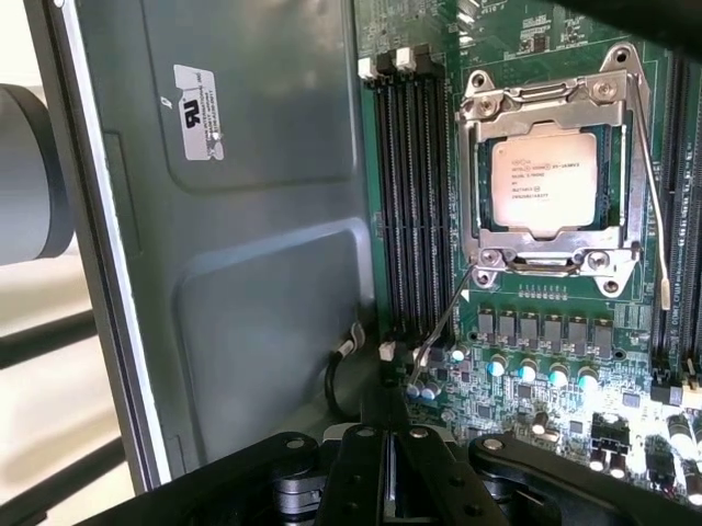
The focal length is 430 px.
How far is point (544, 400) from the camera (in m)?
0.22
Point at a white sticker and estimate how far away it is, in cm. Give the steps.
Position in the image: (199, 110)
Edge pixels: (193, 68), (205, 159)
Span in pixels = √((205 − 193)² + (159 − 68)²) = 92 px
Real span ≈ 3.0 cm
Depth = focal length × real span ÷ span in pixels = 430 × 3.0 ÷ 92 = 14.0 cm
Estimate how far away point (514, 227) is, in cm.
19.9
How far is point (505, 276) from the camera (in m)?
0.21
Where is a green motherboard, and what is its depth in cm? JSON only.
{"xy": [622, 347], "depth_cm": 19.4}
